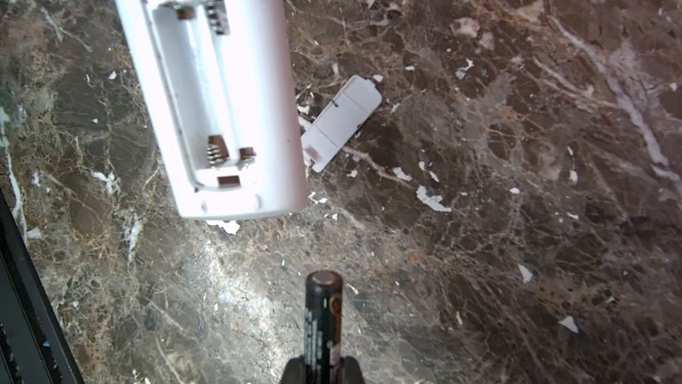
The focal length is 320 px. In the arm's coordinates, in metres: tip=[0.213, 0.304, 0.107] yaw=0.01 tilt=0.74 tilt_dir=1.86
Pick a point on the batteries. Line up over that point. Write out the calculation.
Batteries: at (322, 332)
Spot straight below the gripper: (355, 328)
Error right in the picture ≈ 0.005 m, ignoring height (the point only appears left of the landing spot because of the viewpoint)
Error up in the picture ≈ 0.013 m
Picture right, in the arm's axes = (cos(yaw), sin(yaw)) = (cos(0.01), sin(0.01)) = (1.000, 0.010)
Picture up, in the arm's axes = (-sin(yaw), cos(yaw)) = (-0.010, 1.000)
Move = error right × picture right + error up × picture up = 0.005 × (1.000, 0.010) + 0.013 × (-0.010, 1.000) = (0.005, 0.013) m
New position = tip + move = (0.213, 0.304) + (0.005, 0.013) = (0.218, 0.317) m
Length of the move = √(0.005² + 0.013²) = 0.014 m
Lined up before the move (within 0.02 m)? 0.014 < 0.02, so yes
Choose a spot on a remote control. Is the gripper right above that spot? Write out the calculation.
Remote control: at (210, 43)
Spot straight below the gripper: (355, 328)
Error right in the picture ≈ -0.028 m
Error up in the picture ≈ 0.092 m
Picture right, in the arm's axes = (cos(yaw), sin(yaw)) = (cos(0.01), sin(0.01)) = (1.000, 0.010)
Picture up, in the arm's axes = (-sin(yaw), cos(yaw)) = (-0.010, 1.000)
Move = error right × picture right + error up × picture up = -0.028 × (1.000, 0.010) + 0.092 × (-0.010, 1.000) = (-0.029, 0.092) m
New position = tip + move = (0.213, 0.304) + (-0.029, 0.092) = (0.184, 0.396) m
Length of the move = √((-0.029)² + 0.092²) = 0.096 m
Lined up (within 0.02 m)? 0.096 ≥ 0.02, so no
